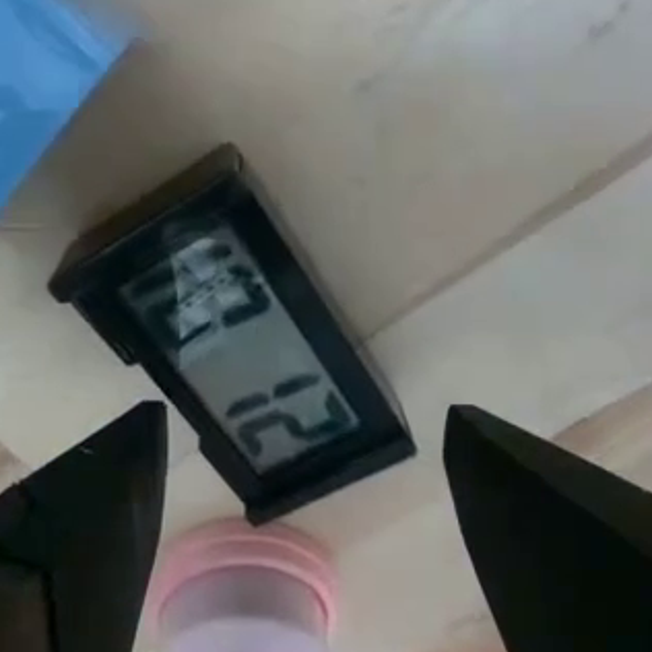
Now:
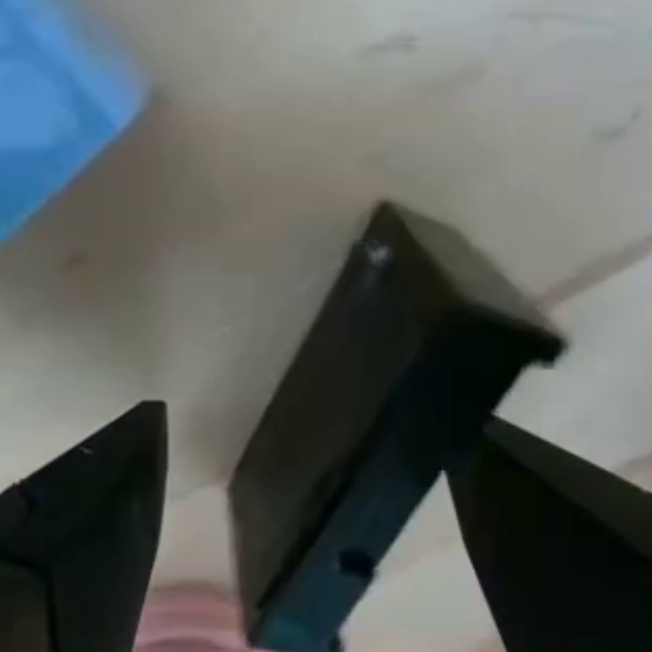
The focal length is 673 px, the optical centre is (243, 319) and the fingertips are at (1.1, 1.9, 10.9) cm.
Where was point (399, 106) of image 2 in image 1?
[381, 30]
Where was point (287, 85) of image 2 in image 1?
[271, 23]
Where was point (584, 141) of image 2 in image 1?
[575, 40]
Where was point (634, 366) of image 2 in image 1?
out of view
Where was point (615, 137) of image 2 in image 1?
[605, 30]
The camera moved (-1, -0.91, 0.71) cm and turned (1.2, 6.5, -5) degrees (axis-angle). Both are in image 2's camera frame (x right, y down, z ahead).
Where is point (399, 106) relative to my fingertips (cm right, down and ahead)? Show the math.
Same point in image 1: (381, 30)
Lens distortion: small
With the camera's turn undone = (381, 30) rotated by (-1.2, -6.5, 5) degrees = (325, 61)
Parallax in x = 325 − 399 = -74 px
Pixels from centre = 325 − 243 = 82 px
Depth = (focal length × move right − pixels from centre × move ahead) ÷ parallax = (673 × (-1) − 82 × 0.71) ÷ (-74) = (-673 − 58.22) ÷ (-74) = -731.22 ÷ (-74) = 9.9 cm
Right of the camera = (x − centre x) × depth ÷ focal length = (399 − 243) × 9.9 ÷ 673 = 2.3 cm
Down from the camera = (y − centre y) × depth ÷ focal length = (106 − 319) × 9.9 ÷ 673 = -3.1 cm
From the fingertips = (right, down, depth) − fingertips = (2.3, -3.1, 9.9) − (1.1, 1.9, 10.9) = (1.2, -5.0, -1.0) cm
Would closing now pinch that exact spot? no
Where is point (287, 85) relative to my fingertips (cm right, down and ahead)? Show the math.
Same point in image 1: (271, 23)
Lens distortion: small
With the camera's turn undone = (271, 23) rotated by (-1.2, -6.5, 5) degrees = (220, 40)
Parallax in x = 220 − 287 = -67 px
Pixels from centre = 220 − 243 = -23 px
Depth = (focal length × move right − pixels from centre × move ahead) ÷ parallax = (673 × (-1) − (-23) × 0.71) ÷ (-67) = (-673 − (-16.33)) ÷ (-67) = -656.67 ÷ (-67) = 9.8 cm
Right of the camera = (x − centre x) × depth ÷ focal length = (287 − 243) × 9.8 ÷ 673 = 0.6 cm
Down from the camera = (y − centre y) × depth ÷ focal length = (85 − 319) × 9.8 ÷ 673 = -3.4 cm
From the fingertips = (right, down, depth) − fingertips = (0.6, -3.4, 9.8) − (1.1, 1.9, 10.9) = (-0.5, -5.3, -1.1) cm
Would closing now pinch that exact spot? no
